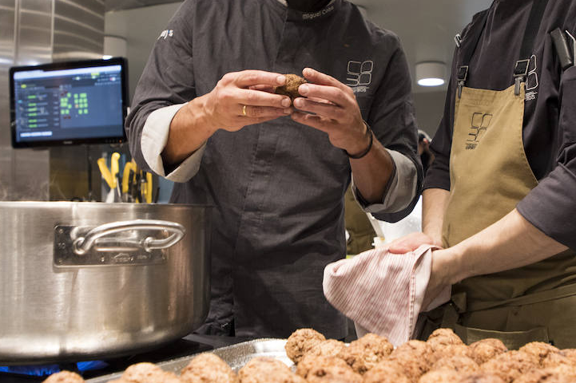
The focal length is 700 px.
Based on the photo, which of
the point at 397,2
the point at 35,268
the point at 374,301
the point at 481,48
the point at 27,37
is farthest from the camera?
the point at 397,2

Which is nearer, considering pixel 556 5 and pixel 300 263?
pixel 556 5

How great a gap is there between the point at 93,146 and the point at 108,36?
3.18 metres

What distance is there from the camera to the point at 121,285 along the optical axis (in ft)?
3.19

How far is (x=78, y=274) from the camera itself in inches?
36.9

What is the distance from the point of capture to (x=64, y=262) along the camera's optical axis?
36.5 inches

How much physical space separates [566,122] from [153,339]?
0.69m

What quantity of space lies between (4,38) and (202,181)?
2.86 meters

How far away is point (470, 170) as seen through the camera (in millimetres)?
1250

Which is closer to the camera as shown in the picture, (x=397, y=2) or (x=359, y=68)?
(x=359, y=68)

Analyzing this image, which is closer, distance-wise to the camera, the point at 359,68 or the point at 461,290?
the point at 461,290

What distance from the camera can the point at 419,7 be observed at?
5665mm

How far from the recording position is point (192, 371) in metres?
0.83

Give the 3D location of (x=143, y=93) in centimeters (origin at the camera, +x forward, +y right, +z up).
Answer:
(153, -31, 21)

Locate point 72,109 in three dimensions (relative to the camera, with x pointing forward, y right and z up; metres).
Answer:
(3.09, -0.94, 0.36)

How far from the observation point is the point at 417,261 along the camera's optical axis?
111 centimetres

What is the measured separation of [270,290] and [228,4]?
66 centimetres

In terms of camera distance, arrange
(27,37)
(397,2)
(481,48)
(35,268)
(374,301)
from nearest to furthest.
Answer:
1. (35,268)
2. (374,301)
3. (481,48)
4. (27,37)
5. (397,2)

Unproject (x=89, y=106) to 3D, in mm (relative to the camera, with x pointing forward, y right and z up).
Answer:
(3041, -853, 368)

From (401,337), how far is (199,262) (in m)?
0.34

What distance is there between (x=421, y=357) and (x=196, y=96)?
2.85 feet

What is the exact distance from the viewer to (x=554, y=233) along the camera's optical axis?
39.5 inches

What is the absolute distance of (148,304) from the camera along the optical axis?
100 cm
